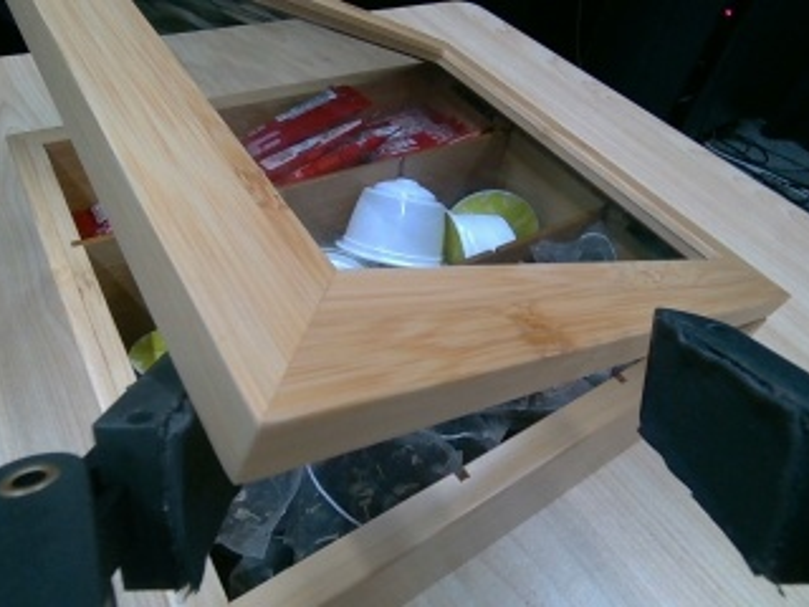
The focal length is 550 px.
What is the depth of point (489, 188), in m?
0.302
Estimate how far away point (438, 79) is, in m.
0.321
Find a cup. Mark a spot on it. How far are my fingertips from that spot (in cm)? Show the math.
Where the fingertips would meet: at (447, 335), depth ≈ 11.2 cm
Cup: at (395, 233), depth ≈ 23.3 cm
Forward = object depth - fingertip depth = 23.3 - 11.2 = 12.1 cm
Right of the fingertips ≈ -1.2 cm
Down from the fingertips ≈ -3.6 cm
Distance = √(forward² + right² + down²) = √(12.1² + (-1.2)² + (-3.6)²) = 12.7 cm
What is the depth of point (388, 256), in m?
0.232
